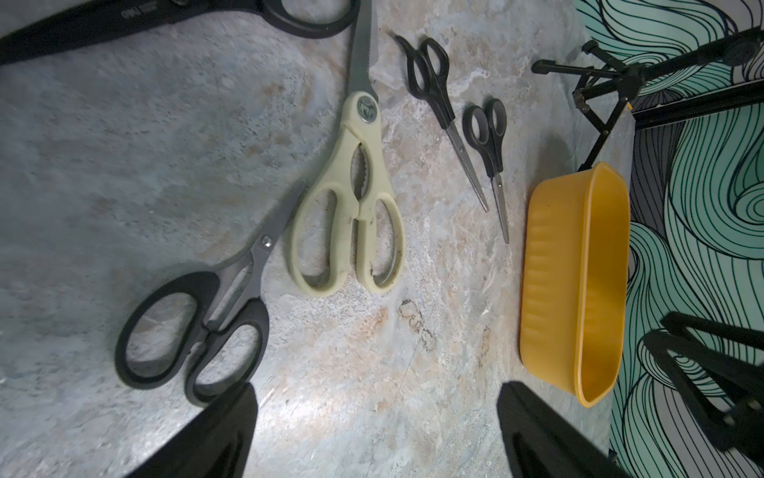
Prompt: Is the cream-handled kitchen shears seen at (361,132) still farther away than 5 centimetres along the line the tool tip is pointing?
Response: yep

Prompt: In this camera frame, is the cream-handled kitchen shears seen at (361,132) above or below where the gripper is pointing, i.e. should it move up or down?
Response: up

